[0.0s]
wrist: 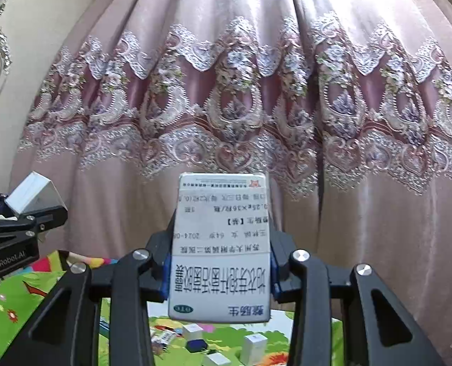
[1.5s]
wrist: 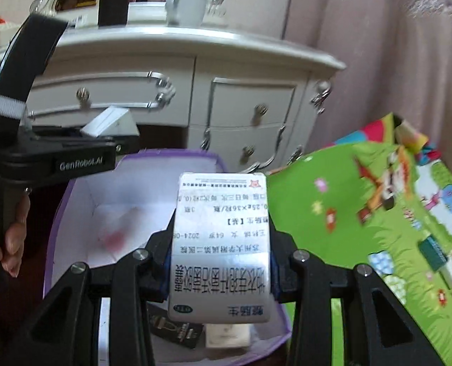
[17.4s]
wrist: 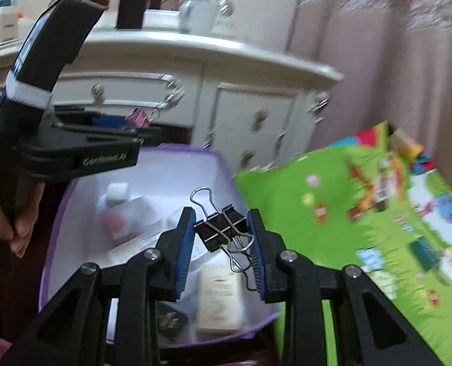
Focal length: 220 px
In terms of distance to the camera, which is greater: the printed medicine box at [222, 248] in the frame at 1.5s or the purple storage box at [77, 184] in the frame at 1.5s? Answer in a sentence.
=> Of the printed medicine box at [222, 248] in the frame at 1.5s and the purple storage box at [77, 184] in the frame at 1.5s, the camera is farther from the purple storage box.
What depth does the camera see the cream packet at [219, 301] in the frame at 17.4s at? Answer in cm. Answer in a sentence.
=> The camera sees the cream packet at [219, 301] in the frame at 17.4s at a depth of 24.1cm.
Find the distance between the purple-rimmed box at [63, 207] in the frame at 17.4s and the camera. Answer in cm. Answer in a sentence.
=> The distance between the camera and the purple-rimmed box at [63, 207] in the frame at 17.4s comes out to 22.5cm.
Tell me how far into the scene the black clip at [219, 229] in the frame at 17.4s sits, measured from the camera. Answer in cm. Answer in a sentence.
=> The photo places the black clip at [219, 229] in the frame at 17.4s at a depth of 12.2cm.
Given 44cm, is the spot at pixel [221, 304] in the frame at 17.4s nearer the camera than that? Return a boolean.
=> True
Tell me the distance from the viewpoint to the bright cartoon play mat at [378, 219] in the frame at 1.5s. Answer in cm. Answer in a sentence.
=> The bright cartoon play mat at [378, 219] in the frame at 1.5s lies at roughly 30.0cm from the camera.
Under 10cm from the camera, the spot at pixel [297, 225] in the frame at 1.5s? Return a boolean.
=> False
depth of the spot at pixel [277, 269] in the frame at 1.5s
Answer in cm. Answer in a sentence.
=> The depth of the spot at pixel [277, 269] in the frame at 1.5s is 8.1cm.
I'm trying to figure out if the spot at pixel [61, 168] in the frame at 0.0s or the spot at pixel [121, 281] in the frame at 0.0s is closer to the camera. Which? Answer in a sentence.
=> Of the spot at pixel [61, 168] in the frame at 0.0s and the spot at pixel [121, 281] in the frame at 0.0s, the lower depth value goes to the spot at pixel [121, 281] in the frame at 0.0s.
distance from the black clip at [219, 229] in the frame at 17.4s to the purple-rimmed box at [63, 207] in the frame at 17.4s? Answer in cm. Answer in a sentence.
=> The straight-line distance between the black clip at [219, 229] in the frame at 17.4s and the purple-rimmed box at [63, 207] in the frame at 17.4s is 23.1cm.
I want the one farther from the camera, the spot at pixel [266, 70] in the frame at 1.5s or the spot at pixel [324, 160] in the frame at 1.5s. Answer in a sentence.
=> Comparing how far the spot at pixel [266, 70] in the frame at 1.5s and the spot at pixel [324, 160] in the frame at 1.5s are from the camera, the farther is the spot at pixel [266, 70] in the frame at 1.5s.
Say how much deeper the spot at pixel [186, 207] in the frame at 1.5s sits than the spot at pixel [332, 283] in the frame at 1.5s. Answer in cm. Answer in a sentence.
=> Measured from the camera, the spot at pixel [186, 207] in the frame at 1.5s sits behind the spot at pixel [332, 283] in the frame at 1.5s by 2.3cm.
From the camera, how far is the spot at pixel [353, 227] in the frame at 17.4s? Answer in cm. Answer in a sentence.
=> The z-distance from the camera to the spot at pixel [353, 227] in the frame at 17.4s is 29.7cm.
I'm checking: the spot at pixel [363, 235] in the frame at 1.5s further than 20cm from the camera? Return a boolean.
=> True
